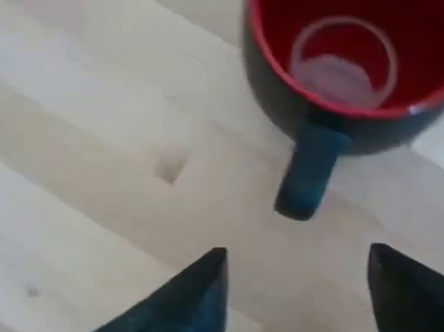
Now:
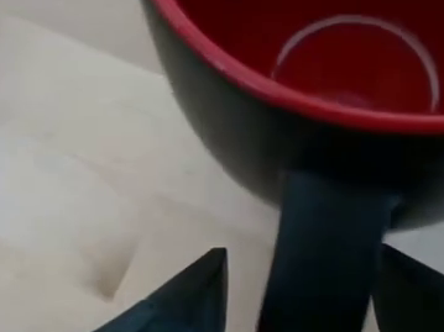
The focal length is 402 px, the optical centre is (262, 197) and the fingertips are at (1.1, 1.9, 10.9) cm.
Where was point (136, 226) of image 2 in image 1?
[193, 139]
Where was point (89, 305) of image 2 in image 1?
[157, 185]
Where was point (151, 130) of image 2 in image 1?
[207, 75]
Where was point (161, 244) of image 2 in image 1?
[208, 152]
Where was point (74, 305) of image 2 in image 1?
[147, 184]
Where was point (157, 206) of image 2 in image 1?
[208, 129]
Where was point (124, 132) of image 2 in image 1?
[188, 75]
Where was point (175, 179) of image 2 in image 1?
[222, 112]
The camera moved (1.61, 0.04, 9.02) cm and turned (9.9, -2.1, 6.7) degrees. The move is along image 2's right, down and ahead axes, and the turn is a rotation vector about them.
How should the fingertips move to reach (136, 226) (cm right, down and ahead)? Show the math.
Same point in image 1: (193, 139)
Lens distortion: small
With the camera's turn undone = (193, 139) rotated by (-9.9, 2.1, -6.7) degrees = (206, 216)
Shift in x = 206 - 136 = 70 px
Pixels from centre = 206 - 262 = -56 px
Depth = (focal length · move right - pixels from centre · move ahead) / shift = (402 · 1.61 - (-56) · 9.02) / 70 = (647.22 - (-505.12)) / 70 = 1152.34 / 70 = 16.5 cm
Right of the camera = (x - centre x) · depth / focal length = (136 - 262) · 16.5 / 402 = -5.2 cm
Down from the camera = (y - centre y) · depth / focal length = (226 - 197) · 16.5 / 402 = 1.2 cm
Offset = (right, down, depth) - fingertips = (-5.2, 1.2, 16.5) - (1.1, 1.9, 10.9) = (-6.3, -0.7, 5.6) cm
If I closed now, would that point be between the fingertips? no
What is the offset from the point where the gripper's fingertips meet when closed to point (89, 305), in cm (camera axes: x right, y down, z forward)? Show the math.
Same point in image 1: (157, 185)
Lens distortion: small
With the camera's turn undone = (157, 185) rotated by (-9.9, 2.1, -6.7) degrees = (175, 266)
Shift in x = 175 - 89 = 86 px
Pixels from centre = 175 - 262 = -87 px
Depth = (focal length · move right - pixels from centre · move ahead) / shift = (402 · 1.61 - (-87) · 9.02) / 86 = (647.22 - (-784.74)) / 86 = 1431.96 / 86 = 16.7 cm
Right of the camera = (x - centre x) · depth / focal length = (89 - 262) · 16.7 / 402 = -7.2 cm
Down from the camera = (y - centre y) · depth / focal length = (305 - 197) · 16.7 / 402 = 4.5 cm
Offset = (right, down, depth) - fingertips = (-7.2, 4.5, 16.7) - (1.1, 1.9, 10.9) = (-8.3, 2.6, 5.8) cm
If I closed now, would that point be between the fingertips? no
